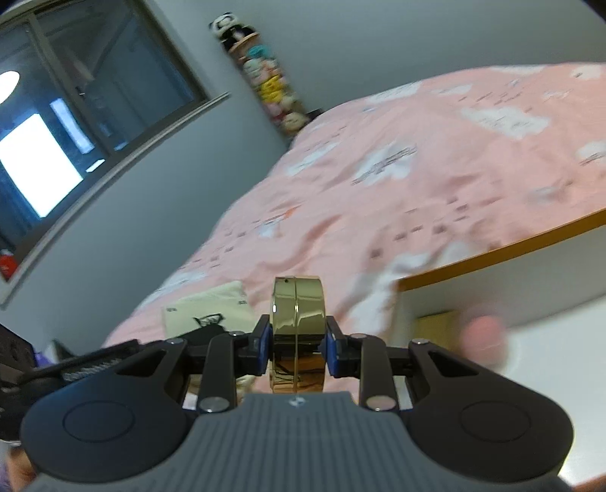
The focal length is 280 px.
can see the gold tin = Yes.
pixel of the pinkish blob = (x=483, y=342)
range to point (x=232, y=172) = 1.77 metres.
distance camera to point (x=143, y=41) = 1.36 metres.
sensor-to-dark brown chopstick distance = Not visible.
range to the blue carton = Blue carton not visible.
